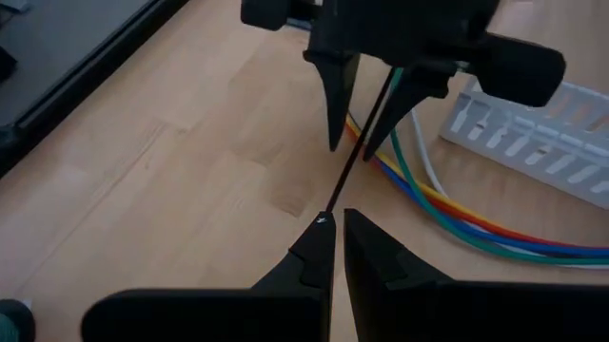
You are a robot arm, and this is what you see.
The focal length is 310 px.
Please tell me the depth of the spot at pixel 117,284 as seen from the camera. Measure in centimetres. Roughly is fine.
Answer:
approx. 19 centimetres
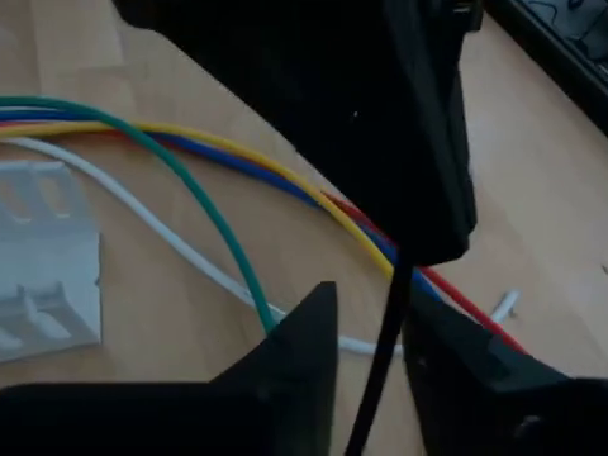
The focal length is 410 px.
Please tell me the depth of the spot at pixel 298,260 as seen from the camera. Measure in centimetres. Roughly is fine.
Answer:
approx. 20 centimetres
